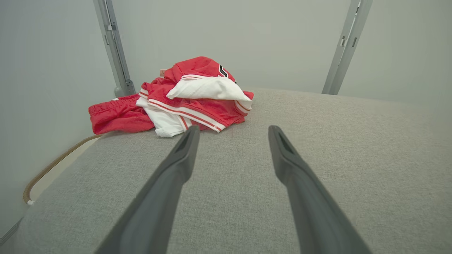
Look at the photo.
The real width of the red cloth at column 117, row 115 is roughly 94mm.
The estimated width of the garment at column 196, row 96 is 168mm.
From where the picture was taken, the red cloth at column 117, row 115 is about 324mm away.
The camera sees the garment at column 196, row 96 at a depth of 299mm.
